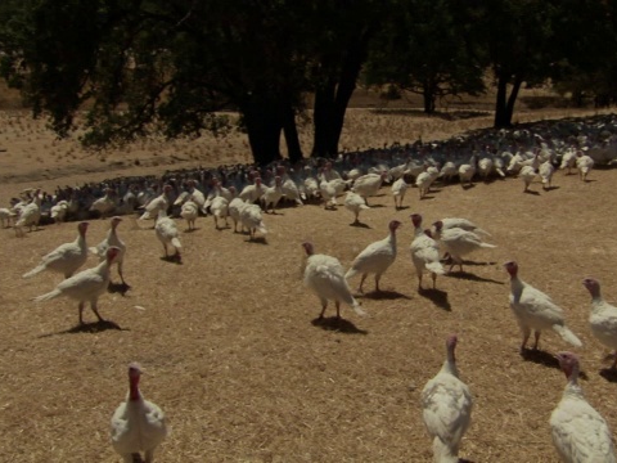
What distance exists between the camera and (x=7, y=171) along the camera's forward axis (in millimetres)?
26907

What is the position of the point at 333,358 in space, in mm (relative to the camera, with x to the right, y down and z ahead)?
(289, 1462, 7310)

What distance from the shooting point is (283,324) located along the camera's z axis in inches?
327

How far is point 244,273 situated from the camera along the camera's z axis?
10.4 meters

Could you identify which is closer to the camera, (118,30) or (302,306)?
(302,306)

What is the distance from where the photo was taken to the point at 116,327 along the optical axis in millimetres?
8165

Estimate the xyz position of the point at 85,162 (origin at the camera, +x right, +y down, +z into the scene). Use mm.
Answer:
(-10404, -3207, 29468)

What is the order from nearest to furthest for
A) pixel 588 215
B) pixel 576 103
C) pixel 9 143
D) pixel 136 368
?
1. pixel 136 368
2. pixel 588 215
3. pixel 9 143
4. pixel 576 103

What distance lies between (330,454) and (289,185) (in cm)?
999

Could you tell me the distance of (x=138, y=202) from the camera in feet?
52.9

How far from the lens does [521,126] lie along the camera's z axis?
28.3 metres

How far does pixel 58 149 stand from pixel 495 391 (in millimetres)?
30808

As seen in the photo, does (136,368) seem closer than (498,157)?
Yes

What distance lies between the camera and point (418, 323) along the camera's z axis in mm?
8274

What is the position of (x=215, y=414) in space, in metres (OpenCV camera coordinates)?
(-0.91, 1.79, 6.17)

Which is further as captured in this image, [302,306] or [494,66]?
[494,66]

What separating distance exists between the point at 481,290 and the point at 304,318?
9.31 feet

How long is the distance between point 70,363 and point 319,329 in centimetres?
301

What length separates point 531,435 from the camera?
19.6 ft

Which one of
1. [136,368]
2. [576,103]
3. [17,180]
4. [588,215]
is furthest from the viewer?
[576,103]

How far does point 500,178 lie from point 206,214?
845 cm

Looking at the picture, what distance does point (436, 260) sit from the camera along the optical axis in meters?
8.88

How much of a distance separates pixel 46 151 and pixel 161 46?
15.1 meters
